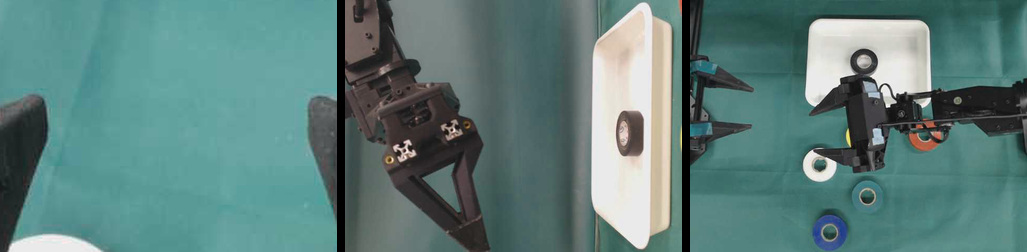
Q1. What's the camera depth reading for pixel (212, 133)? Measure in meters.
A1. Approximately 0.418 m.

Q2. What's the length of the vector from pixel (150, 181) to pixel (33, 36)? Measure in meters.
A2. Just about 0.105 m.

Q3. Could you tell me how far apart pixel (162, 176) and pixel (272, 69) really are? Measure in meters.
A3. Around 0.093 m, point to point.

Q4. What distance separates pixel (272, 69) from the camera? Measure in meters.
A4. About 0.443 m.

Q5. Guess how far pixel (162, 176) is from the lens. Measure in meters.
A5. Maybe 0.403 m.

